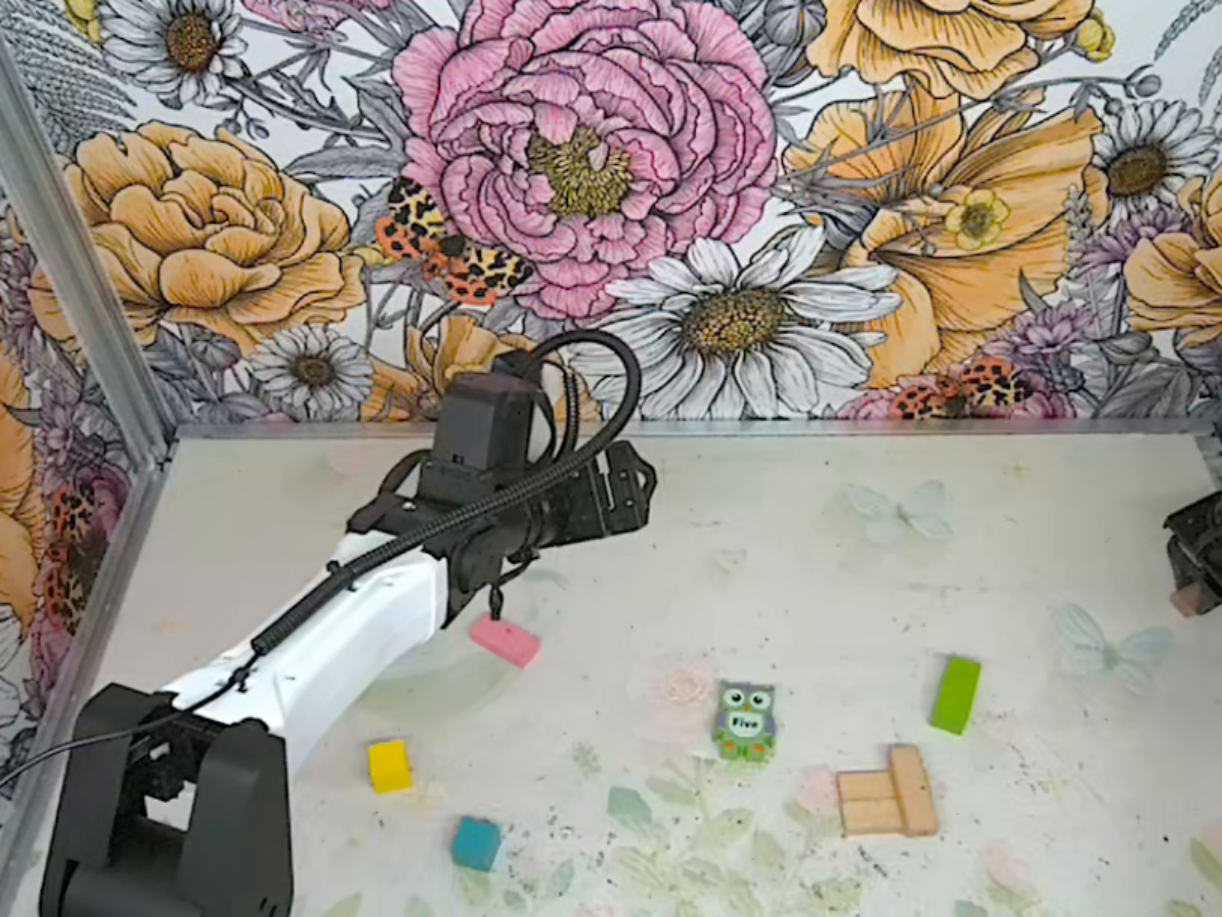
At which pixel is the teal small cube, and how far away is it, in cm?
(475, 844), 93.4 cm
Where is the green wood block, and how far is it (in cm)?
(956, 678), 101.5 cm
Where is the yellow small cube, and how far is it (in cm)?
(390, 759), 97.0 cm
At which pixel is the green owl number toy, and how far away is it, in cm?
(744, 723), 98.6 cm
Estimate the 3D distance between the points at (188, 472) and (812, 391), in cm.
67.9
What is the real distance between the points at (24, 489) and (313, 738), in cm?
63.7
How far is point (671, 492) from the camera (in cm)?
119.1
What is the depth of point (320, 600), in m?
0.596
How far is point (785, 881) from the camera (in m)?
0.919
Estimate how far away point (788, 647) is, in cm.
106.5
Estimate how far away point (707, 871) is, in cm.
92.2
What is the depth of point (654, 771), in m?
0.985
